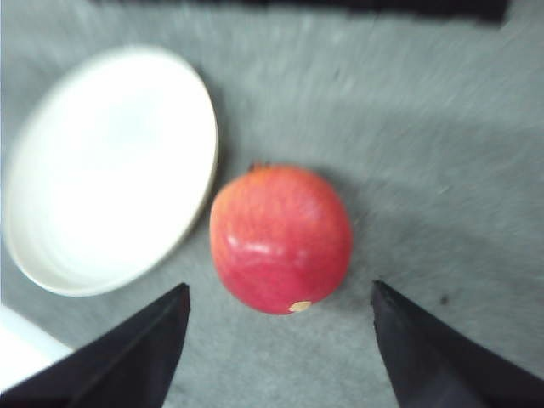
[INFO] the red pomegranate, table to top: 3 inches
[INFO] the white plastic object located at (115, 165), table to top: 1 inch
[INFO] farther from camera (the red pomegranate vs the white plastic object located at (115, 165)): the white plastic object
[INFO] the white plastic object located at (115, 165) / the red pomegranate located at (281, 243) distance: 8 inches
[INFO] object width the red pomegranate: 3 inches
